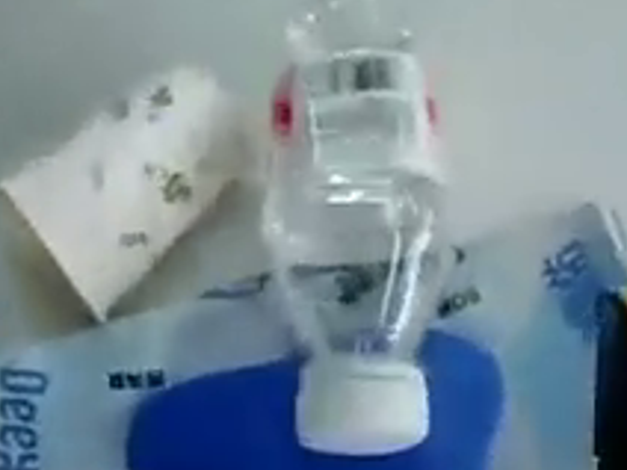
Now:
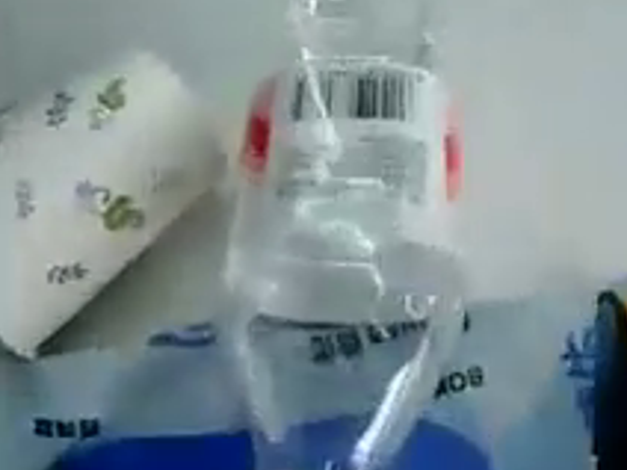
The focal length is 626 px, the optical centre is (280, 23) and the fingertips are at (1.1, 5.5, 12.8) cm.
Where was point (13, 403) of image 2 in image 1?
[87, 363]
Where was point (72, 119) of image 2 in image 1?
[132, 114]
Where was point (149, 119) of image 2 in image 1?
[193, 112]
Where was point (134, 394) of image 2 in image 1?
[194, 342]
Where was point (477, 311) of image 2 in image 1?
[469, 246]
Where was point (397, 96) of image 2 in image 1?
[387, 73]
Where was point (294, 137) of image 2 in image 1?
[311, 107]
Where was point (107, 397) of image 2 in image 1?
[170, 348]
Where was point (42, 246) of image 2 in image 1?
[114, 216]
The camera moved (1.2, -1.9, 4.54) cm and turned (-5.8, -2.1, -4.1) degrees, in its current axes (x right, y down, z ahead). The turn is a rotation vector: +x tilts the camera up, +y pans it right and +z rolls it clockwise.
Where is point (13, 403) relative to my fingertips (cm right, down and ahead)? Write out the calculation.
Match in image 1: (87, 363)
Lens distortion: too large to triangulate
Depth by eye ≈ 14.0 cm
Right of the camera ≈ -7.5 cm
Down from the camera ≈ 10.7 cm
From the fingertips = (right, down, depth) - fingertips = (-7.5, 10.7, 14.0) - (1.1, 5.5, 12.8) = (-8.6, 5.2, 1.2) cm
Between the fingers? no
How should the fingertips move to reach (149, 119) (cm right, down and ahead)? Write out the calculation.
Match in image 1: (193, 112)
Lens distortion: small
With the camera's turn undone = (193, 112) rotated by (5.8, 2.1, 4.1) degrees = (213, 42)
Parallax in y = 42 - 119 = -77 px
Pixels from centre = 42 - 23 = 19 px
Depth = (focal length · move down - pixels from centre · move ahead) / parallax = (626 · (-1.9) - 19 · 4.54) / (-77) = (-1189.4 - 86.26) / (-77) = -1275.66 / (-77) = 16.6 cm
Right of the camera = (x - centre x) · depth / focal length = (149 - 280) · 16.6 / 626 = -3.5 cm
Down from the camera = (y - centre y) · depth / focal length = (119 - 23) · 16.6 / 626 = 2.5 cm
From the fingertips = (right, down, depth) - fingertips = (-3.5, 2.5, 16.6) - (1.1, 5.5, 12.8) = (-4.6, -3.0, 3.8) cm
Between the fingers? no
